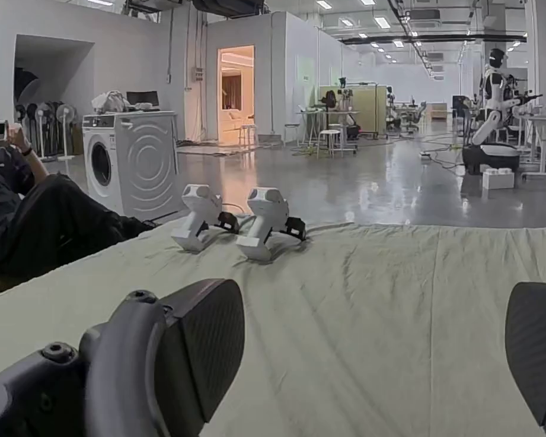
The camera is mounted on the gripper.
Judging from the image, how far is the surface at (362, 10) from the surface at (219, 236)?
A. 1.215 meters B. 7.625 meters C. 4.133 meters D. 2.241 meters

B

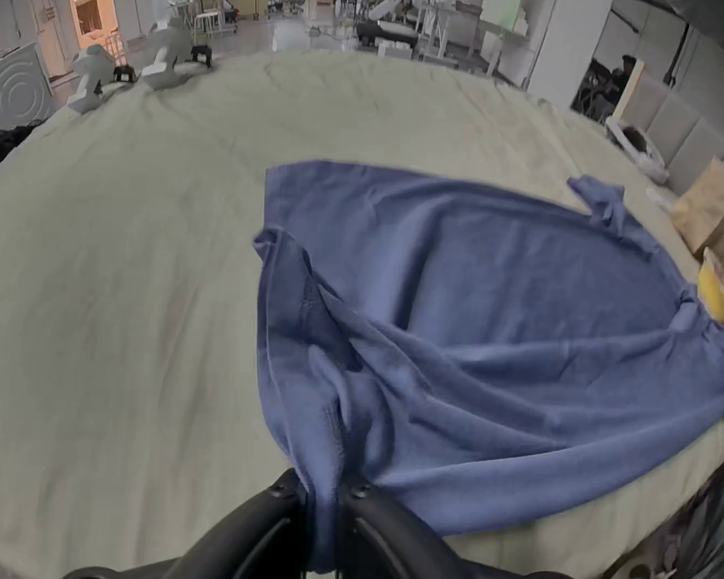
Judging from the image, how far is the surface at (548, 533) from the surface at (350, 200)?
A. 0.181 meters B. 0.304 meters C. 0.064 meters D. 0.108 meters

B

